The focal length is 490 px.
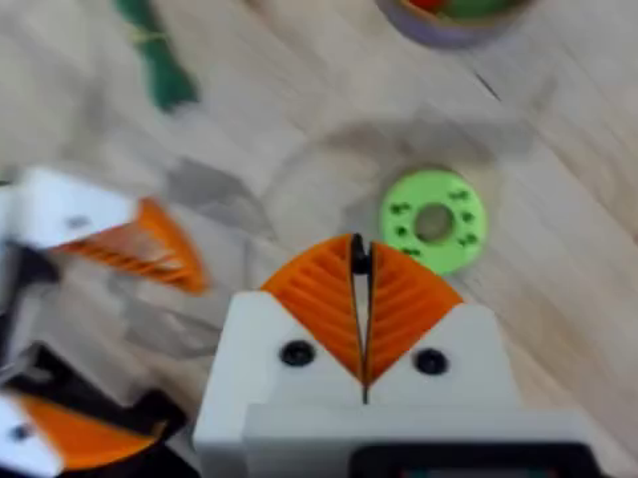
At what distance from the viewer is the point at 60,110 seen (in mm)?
422

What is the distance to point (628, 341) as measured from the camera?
434 millimetres

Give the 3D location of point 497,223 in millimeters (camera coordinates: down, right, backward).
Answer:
(-14, 158, -419)

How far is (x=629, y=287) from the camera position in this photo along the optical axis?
16.68 inches

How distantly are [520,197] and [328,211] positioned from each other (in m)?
0.167

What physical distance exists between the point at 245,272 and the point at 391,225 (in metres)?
0.139

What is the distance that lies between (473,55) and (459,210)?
0.128m

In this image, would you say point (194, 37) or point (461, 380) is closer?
point (461, 380)

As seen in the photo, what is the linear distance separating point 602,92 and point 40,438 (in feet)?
1.536

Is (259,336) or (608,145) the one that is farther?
(608,145)

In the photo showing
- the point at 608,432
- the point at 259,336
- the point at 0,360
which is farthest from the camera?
the point at 608,432

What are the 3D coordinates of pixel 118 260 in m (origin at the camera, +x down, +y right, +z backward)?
(0.012, -0.105, -0.265)

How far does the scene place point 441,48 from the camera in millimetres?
390

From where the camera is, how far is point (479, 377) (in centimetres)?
13.0

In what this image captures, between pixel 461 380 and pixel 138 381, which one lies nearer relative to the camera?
pixel 461 380

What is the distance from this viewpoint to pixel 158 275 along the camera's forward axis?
265mm

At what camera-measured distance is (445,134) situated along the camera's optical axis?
1.330 feet

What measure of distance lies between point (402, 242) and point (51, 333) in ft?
1.097

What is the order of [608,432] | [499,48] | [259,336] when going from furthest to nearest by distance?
1. [608,432]
2. [499,48]
3. [259,336]

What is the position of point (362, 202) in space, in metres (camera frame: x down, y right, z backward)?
(-0.032, 0.038, -0.423)

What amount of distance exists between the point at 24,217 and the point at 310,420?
0.202m

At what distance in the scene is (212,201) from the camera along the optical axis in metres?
0.431

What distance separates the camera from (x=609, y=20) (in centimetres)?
37.7
